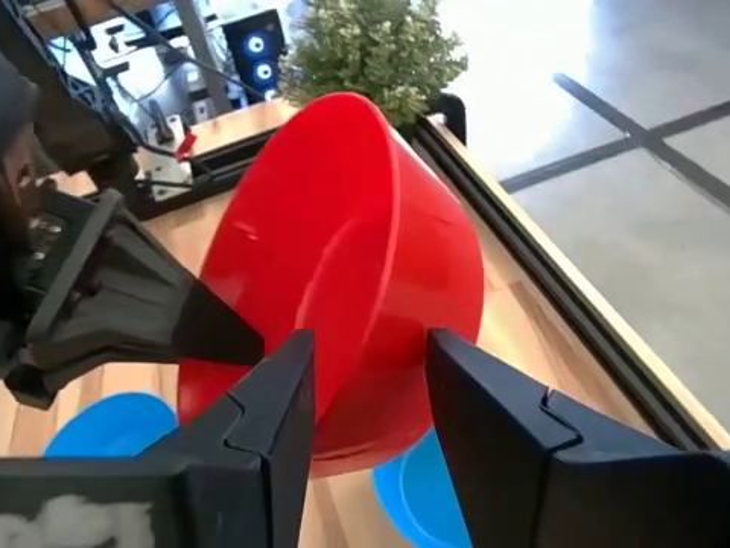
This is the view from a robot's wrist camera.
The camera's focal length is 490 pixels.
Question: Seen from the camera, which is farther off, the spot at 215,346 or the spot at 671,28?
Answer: spot at 671,28

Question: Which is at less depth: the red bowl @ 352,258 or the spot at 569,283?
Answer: red bowl @ 352,258

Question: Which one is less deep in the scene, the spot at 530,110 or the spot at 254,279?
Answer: spot at 254,279

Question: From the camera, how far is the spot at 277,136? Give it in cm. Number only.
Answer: 19.1

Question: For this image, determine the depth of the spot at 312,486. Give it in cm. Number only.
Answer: 36.3

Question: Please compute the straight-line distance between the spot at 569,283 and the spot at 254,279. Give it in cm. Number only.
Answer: 31.2

